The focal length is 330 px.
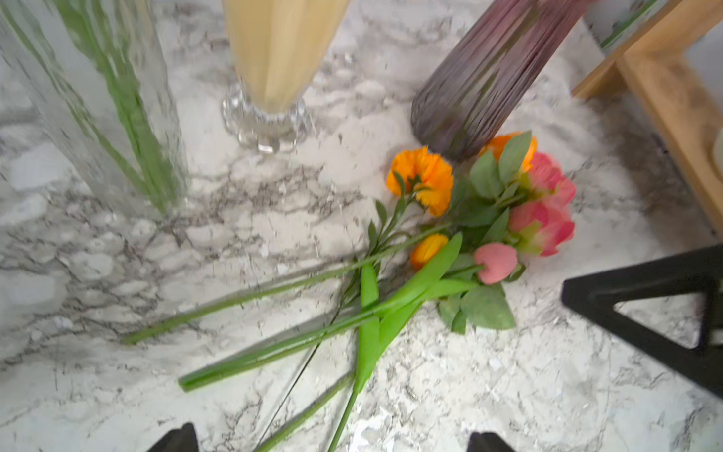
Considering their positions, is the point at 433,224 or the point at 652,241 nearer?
the point at 433,224

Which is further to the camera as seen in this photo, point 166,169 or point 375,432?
point 375,432

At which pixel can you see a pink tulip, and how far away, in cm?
(497,261), 34.1 cm

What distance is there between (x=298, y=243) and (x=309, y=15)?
183mm

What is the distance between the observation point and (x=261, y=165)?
1.157 feet

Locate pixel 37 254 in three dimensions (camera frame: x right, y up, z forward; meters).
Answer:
(-0.265, -0.022, 0.247)

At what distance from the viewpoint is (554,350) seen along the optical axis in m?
0.387

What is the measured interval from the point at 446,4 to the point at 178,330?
613mm

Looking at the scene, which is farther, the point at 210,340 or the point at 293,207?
the point at 293,207

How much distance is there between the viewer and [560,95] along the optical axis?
0.600 m

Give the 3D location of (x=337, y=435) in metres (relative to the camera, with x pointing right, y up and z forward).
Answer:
(-0.021, -0.165, 0.262)

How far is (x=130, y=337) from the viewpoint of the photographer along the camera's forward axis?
24.6cm

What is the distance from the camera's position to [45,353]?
0.222 m

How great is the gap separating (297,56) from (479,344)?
0.309 metres

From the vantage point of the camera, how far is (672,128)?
19.54 inches

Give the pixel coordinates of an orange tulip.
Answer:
[428,248]

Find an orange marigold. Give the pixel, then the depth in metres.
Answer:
(425,178), 0.364 metres

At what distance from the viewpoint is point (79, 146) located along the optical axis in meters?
0.196

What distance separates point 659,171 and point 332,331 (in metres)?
0.622

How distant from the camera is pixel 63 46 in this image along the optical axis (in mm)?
142
